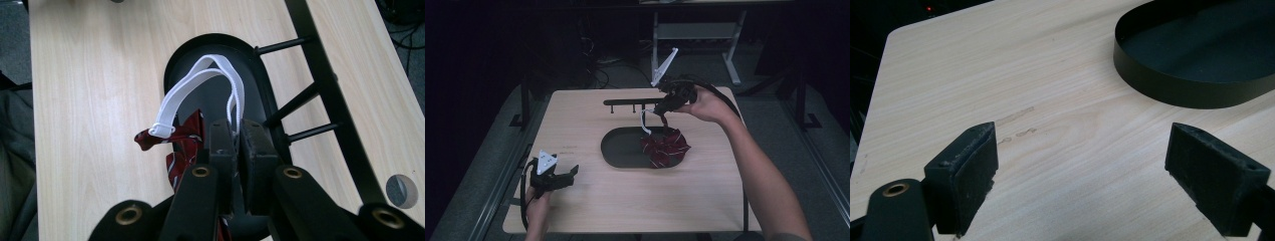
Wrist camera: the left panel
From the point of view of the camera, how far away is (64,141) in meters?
0.321

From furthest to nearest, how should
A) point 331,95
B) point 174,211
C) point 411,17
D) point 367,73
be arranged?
point 411,17
point 367,73
point 331,95
point 174,211

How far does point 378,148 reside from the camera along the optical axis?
34.0 cm

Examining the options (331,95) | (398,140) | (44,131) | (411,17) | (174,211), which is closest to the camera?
(174,211)

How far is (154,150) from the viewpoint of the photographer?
324 mm

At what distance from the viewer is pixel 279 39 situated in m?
0.374

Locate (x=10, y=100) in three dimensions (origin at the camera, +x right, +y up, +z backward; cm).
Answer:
(-39.7, 3.8, -42.6)

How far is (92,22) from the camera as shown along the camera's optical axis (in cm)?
36.6

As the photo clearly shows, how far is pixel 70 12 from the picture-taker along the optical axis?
0.369 metres

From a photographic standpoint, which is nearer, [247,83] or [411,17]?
[247,83]

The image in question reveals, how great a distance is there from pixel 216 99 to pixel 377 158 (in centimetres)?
26.7

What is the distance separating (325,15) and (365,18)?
0.243ft

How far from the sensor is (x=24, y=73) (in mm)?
1024

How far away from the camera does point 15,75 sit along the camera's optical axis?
1.025 meters

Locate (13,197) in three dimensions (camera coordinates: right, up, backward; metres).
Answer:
(-0.331, -0.128, -0.361)

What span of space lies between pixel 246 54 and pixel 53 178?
1.128ft

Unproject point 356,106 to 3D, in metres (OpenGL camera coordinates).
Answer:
(0.235, 0.022, -0.354)

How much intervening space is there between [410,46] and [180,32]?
1.461 metres

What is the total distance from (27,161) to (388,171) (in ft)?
2.029

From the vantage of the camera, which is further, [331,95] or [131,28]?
[131,28]

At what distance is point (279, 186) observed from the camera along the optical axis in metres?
0.066

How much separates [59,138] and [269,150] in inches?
13.70
